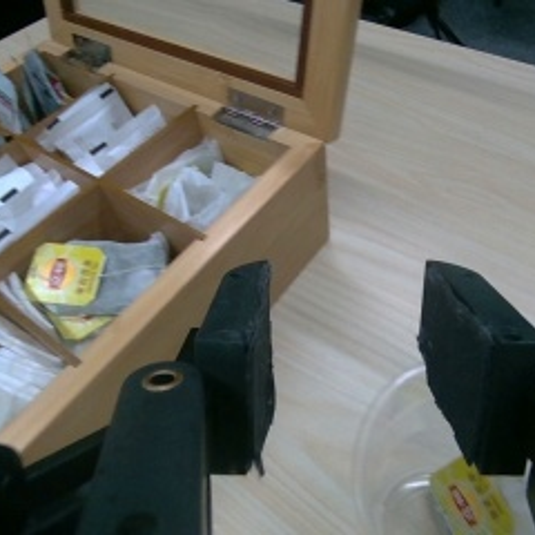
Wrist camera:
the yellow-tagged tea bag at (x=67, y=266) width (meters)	0.032
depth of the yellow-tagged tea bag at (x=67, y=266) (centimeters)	21.7
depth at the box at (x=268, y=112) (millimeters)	254
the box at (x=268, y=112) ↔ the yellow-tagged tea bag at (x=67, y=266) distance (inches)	4.9
